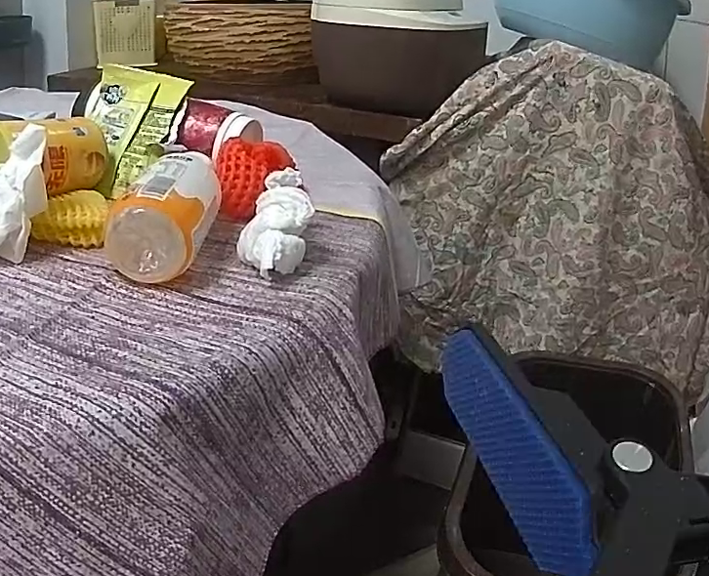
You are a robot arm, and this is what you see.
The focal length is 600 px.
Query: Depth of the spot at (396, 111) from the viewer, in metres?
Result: Approximately 0.822 meters.
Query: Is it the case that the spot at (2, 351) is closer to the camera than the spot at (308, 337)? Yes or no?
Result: Yes.
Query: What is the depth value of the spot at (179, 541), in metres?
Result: Approximately 0.267 meters.
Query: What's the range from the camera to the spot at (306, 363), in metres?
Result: Approximately 0.340 meters.
